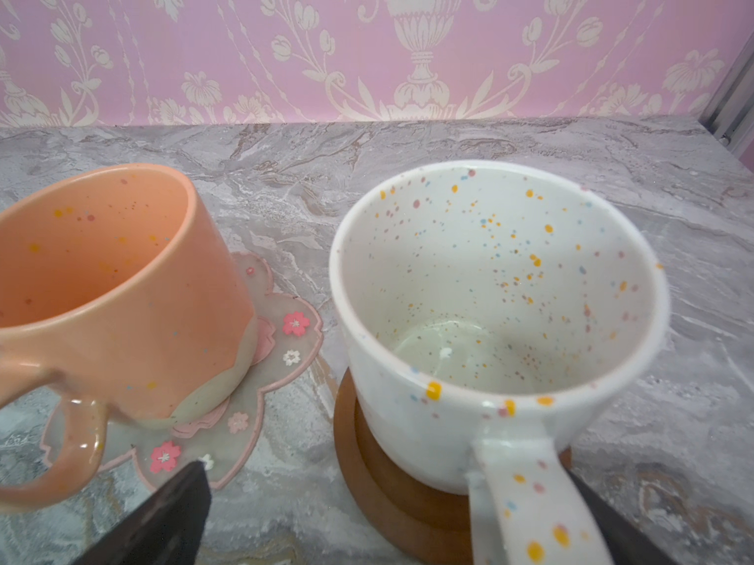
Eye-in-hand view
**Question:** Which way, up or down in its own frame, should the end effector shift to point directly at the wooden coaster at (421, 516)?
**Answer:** Down.

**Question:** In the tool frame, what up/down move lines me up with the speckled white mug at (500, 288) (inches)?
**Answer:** Up: 0.9in.

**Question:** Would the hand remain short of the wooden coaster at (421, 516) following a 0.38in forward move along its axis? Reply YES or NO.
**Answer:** YES.

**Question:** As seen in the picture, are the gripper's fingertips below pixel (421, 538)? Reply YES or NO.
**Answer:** NO.

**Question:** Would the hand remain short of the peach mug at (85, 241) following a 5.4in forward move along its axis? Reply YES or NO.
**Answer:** NO.

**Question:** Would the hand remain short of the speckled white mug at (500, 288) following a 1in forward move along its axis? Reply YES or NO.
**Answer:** YES.

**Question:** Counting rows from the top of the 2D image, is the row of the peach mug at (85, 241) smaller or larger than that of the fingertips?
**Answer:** Smaller.

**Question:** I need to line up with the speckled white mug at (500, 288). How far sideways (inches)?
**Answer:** Right: 2.3in.

